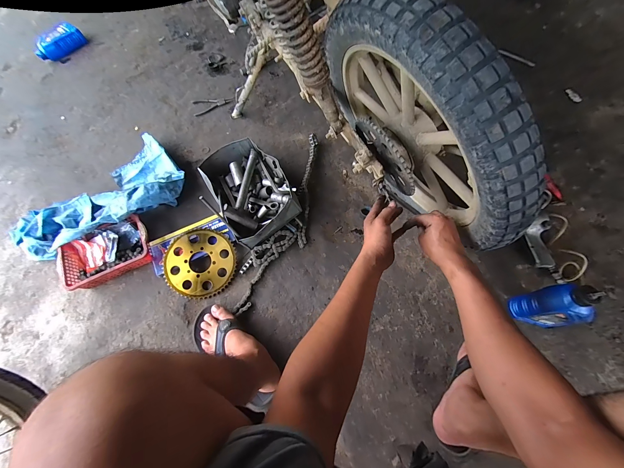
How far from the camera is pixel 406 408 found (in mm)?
649

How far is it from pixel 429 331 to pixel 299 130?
2.689ft

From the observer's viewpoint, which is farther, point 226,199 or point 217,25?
point 217,25

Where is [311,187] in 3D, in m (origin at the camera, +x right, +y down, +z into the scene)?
(-0.001, -0.158, 0.901)

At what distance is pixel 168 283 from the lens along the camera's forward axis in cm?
76.0

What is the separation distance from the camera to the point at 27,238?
0.768 meters

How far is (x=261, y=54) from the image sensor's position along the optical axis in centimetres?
83.3

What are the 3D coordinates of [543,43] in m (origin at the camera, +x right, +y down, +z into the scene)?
(1.107, -0.911, 1.269)

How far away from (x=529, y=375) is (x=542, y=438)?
69 mm

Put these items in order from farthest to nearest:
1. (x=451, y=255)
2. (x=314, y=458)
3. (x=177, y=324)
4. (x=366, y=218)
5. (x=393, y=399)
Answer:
1. (x=177, y=324)
2. (x=393, y=399)
3. (x=366, y=218)
4. (x=451, y=255)
5. (x=314, y=458)

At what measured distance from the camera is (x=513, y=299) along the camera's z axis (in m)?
0.702

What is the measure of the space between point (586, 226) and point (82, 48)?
216.4cm

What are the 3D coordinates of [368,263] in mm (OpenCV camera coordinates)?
(102, 54, 480)

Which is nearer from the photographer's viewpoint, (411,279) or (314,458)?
(314,458)

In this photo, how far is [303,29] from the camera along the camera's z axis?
0.413 m

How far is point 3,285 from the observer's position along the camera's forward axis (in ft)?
2.508

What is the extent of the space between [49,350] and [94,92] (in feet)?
3.306

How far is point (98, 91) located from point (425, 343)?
154.2 cm

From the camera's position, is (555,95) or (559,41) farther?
(559,41)

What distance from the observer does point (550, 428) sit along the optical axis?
301 millimetres

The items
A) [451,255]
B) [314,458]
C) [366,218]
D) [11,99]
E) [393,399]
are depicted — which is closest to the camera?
[314,458]

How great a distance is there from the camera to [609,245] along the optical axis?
0.813 metres

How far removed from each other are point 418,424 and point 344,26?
2.807 ft
